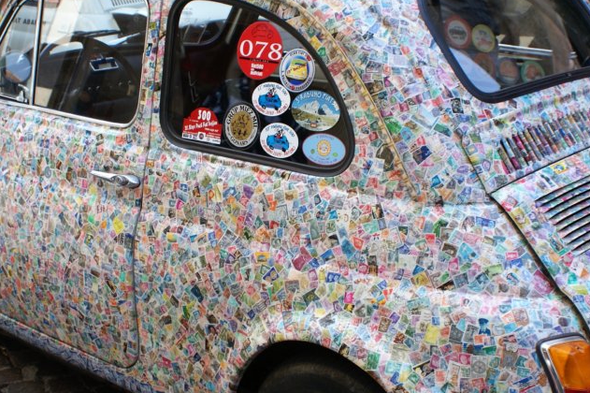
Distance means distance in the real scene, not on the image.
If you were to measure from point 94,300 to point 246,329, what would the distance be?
2.40ft

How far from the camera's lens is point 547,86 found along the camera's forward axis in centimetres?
293

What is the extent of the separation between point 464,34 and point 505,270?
0.82 metres

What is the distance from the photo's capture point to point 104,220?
3.22 m

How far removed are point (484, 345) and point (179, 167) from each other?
47.3 inches

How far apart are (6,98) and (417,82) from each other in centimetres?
196

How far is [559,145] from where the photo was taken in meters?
2.76

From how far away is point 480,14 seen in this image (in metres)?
2.96

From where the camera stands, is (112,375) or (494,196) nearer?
(494,196)

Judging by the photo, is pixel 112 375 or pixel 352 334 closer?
pixel 352 334

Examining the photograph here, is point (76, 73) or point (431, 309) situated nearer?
point (431, 309)

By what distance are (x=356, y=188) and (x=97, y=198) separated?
3.53ft

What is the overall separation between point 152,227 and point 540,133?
127 centimetres

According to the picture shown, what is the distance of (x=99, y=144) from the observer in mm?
3289

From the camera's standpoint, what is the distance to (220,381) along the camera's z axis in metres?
2.92

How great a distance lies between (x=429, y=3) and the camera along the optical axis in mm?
2808

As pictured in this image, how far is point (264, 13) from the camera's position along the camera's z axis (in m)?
2.85

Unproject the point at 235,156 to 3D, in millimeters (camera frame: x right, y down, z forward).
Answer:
(-186, -123, 2915)

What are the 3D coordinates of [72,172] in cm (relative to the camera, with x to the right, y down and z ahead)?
(-79, -8, 337)

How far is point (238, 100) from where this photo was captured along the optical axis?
2.93 m

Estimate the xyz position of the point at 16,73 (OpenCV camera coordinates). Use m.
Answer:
(-1.12, -0.49, 3.82)
